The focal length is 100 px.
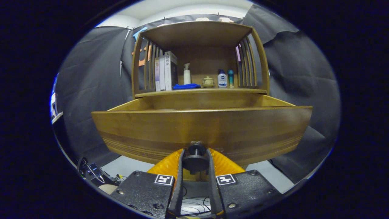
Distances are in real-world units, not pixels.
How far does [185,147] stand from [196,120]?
0.058 m

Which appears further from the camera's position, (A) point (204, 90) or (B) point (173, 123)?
(A) point (204, 90)

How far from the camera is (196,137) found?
0.141 metres

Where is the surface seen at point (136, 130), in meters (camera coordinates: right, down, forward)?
(-0.105, 0.038, 0.143)

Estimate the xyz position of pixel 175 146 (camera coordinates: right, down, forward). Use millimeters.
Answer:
(-36, 67, 149)

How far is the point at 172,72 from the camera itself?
51.3cm

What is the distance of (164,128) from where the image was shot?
13.9 centimetres

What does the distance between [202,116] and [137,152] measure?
0.531 ft

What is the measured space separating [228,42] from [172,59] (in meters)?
0.400

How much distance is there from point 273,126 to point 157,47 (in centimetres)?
72.3

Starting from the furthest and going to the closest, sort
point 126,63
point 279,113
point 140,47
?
point 126,63, point 140,47, point 279,113

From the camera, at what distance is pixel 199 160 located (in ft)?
0.344

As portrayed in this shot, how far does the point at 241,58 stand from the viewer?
46.7 cm

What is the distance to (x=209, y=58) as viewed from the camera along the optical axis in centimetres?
58.4

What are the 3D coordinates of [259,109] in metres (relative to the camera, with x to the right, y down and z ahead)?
(0.096, -0.003, 0.127)

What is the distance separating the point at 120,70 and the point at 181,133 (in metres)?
1.261

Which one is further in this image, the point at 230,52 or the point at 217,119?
the point at 230,52

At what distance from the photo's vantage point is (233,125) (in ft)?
0.442

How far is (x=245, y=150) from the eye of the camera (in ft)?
0.490

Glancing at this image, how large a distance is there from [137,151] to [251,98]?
17.06 inches

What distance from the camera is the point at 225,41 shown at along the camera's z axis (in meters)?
0.457

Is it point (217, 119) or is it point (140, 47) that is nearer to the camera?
point (217, 119)

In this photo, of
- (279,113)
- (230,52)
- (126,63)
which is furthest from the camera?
(126,63)
